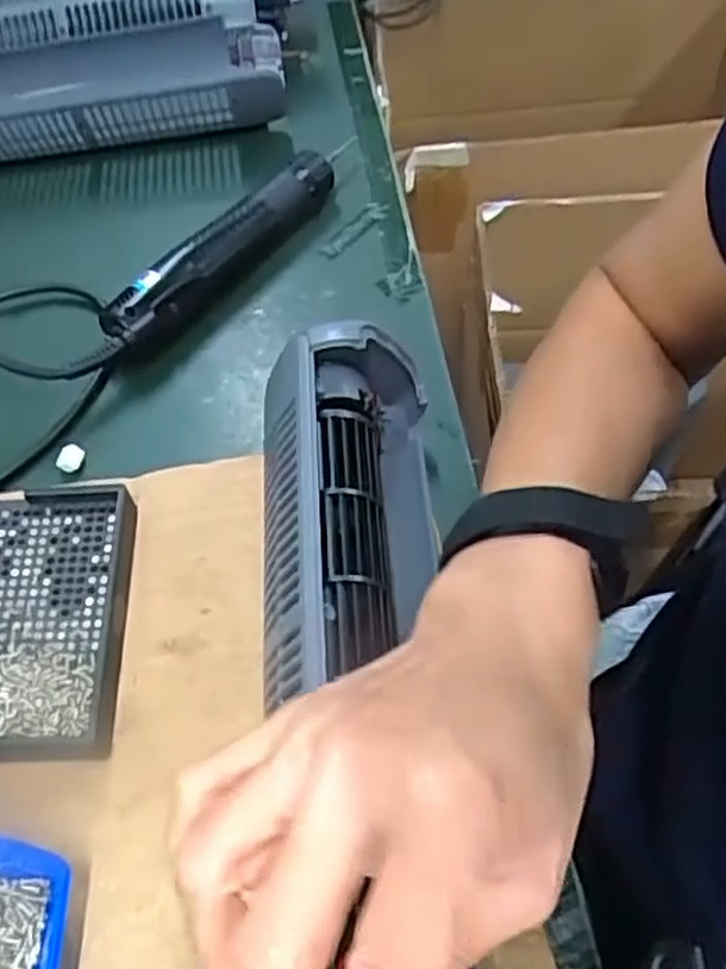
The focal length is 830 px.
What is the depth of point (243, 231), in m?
0.54
